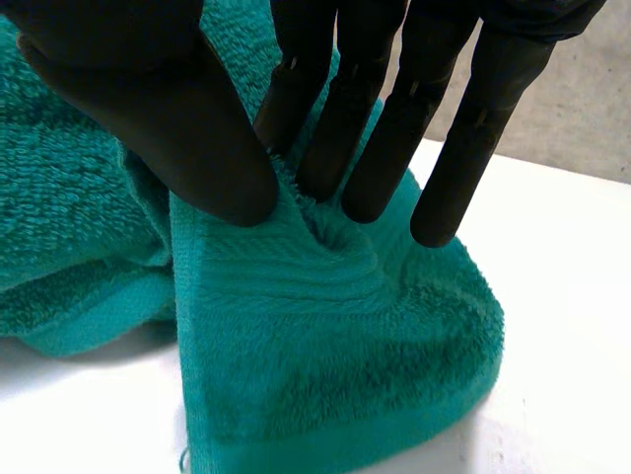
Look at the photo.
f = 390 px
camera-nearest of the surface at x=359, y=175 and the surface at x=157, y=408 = The surface at x=359, y=175.
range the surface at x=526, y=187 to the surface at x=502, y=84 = 43.2 cm.
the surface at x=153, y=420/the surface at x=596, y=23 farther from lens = The surface at x=596, y=23.
